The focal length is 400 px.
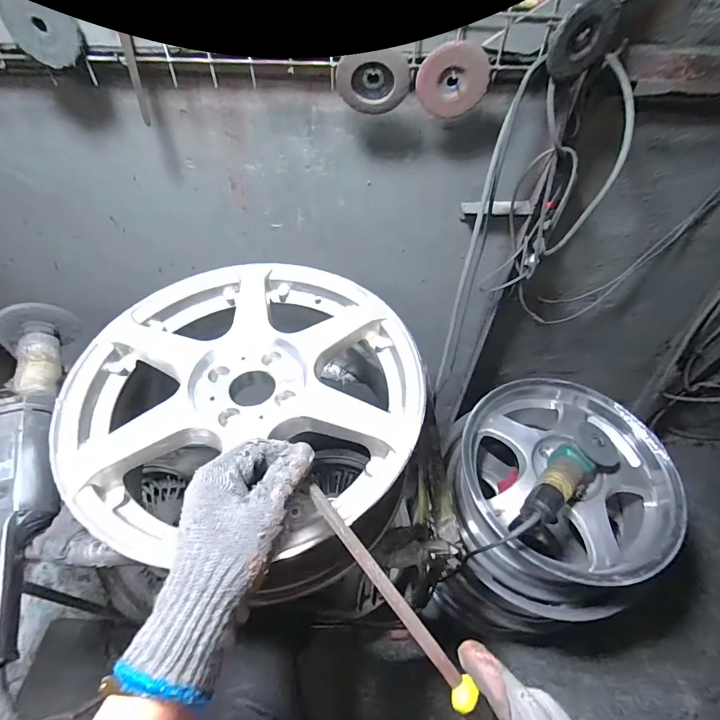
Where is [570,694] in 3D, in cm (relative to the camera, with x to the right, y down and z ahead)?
(54.1, 85.7, 103.6)

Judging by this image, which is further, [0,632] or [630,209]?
[630,209]

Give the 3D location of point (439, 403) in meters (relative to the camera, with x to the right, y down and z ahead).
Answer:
(0.251, 0.135, 1.271)

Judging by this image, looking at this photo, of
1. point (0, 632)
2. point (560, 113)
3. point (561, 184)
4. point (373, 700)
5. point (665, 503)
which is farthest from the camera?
point (373, 700)

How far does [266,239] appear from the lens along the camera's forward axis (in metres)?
0.798

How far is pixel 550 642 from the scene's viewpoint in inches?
42.97

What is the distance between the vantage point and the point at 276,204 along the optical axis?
2.462 ft

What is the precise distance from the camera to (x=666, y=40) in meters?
0.595

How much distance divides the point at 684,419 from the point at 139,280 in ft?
5.678

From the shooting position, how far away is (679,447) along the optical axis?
1.438 metres

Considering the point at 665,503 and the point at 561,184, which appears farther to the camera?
the point at 665,503

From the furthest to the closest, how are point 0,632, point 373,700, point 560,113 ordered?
point 373,700
point 560,113
point 0,632

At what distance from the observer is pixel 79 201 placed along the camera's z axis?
2.374 feet

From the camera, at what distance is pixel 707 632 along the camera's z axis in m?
1.076

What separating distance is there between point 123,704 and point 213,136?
71.0cm

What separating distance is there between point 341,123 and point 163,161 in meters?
0.309

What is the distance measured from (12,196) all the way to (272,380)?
0.612 meters

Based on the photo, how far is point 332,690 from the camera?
0.990 m

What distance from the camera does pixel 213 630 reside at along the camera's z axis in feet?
0.800

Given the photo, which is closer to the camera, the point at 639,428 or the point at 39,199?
the point at 39,199

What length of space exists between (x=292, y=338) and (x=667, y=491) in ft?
2.547

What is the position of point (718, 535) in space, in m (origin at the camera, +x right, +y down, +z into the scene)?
(1.007, 0.493, 1.135)

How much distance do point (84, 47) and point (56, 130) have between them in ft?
0.596
